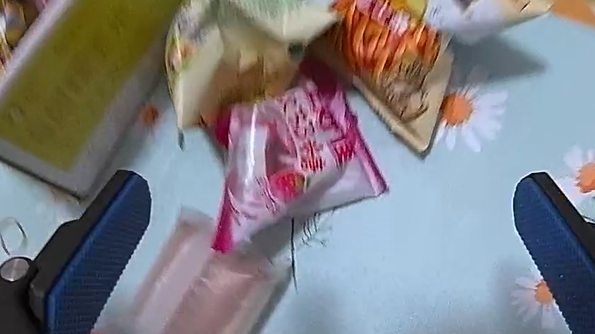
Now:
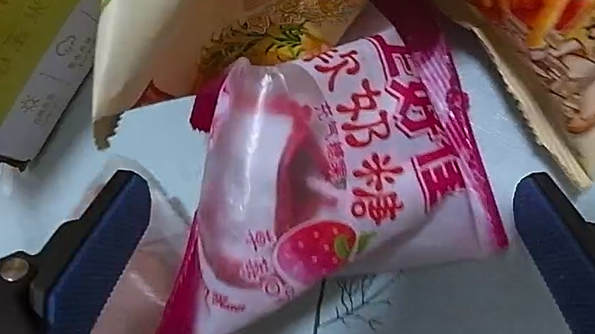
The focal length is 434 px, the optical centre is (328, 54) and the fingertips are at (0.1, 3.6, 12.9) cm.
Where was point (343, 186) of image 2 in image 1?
[296, 156]
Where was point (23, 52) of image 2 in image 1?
[93, 114]
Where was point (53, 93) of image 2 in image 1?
[103, 142]
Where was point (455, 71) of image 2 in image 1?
[346, 99]
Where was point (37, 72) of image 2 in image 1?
[99, 127]
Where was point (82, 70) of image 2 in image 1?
[121, 126]
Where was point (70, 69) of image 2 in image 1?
[114, 126]
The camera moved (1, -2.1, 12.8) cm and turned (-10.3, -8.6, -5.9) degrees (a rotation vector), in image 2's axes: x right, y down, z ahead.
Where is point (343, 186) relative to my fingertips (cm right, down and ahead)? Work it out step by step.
Match in image 1: (296, 156)
Lens distortion: small
Corrected for the turn = (296, 156) rotated by (10.3, 8.6, 5.9) degrees = (355, 76)
Shift in y = 76 - 186 = -110 px
Pixels from centre = 76 - 54 = 22 px
Depth = (focal length × move down - pixels from centre × move ahead) / shift = (434 × (-2.1) - 22 × 12.8) / (-110) = (-911.4 - 281.6) / (-110) = -1193 / (-110) = 10.8 cm
Right of the camera = (x - centre x) × depth / focal length = (343 - 328) × 10.8 / 434 = 0.4 cm
Down from the camera = (y - centre y) × depth / focal length = (186 - 54) × 10.8 / 434 = 3.3 cm
Offset = (right, down, depth) - fingertips = (0.4, 3.3, 10.8) - (0.1, 3.6, 12.9) = (0.3, -0.3, -2.1) cm
Between the fingers? yes
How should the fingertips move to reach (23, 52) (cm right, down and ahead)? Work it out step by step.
Match in image 1: (93, 114)
Lens distortion: too large to triangulate
Depth ≈ 14.9 cm
Right of the camera ≈ -12.8 cm
Down from the camera ≈ -0.1 cm
Offset = (right, down, depth) - fingertips = (-12.8, -0.1, 14.9) - (0.1, 3.6, 12.9) = (-12.9, -3.7, 2.0) cm
Between the fingers? no
